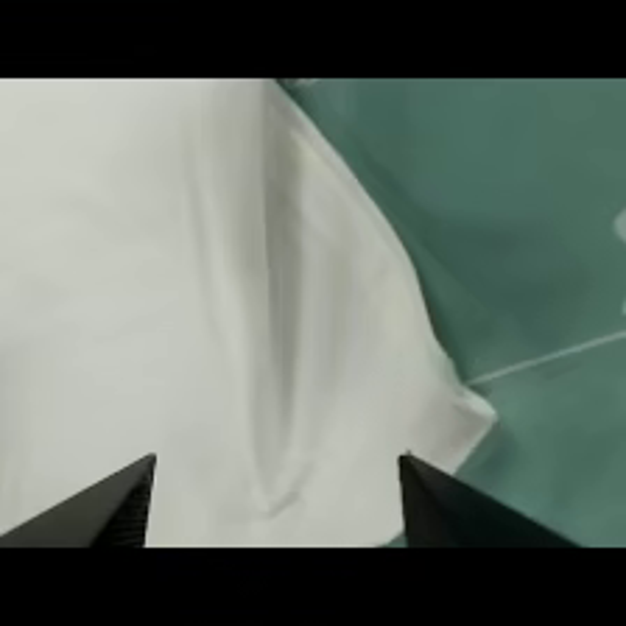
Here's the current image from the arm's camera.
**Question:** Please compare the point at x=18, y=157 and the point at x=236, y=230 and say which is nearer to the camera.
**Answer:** the point at x=236, y=230

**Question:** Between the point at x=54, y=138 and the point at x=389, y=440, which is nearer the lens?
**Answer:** the point at x=389, y=440

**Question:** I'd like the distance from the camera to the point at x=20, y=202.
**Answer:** approx. 38 centimetres

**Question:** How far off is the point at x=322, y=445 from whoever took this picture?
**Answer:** approx. 27 centimetres

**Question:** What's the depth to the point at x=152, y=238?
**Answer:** approx. 31 centimetres

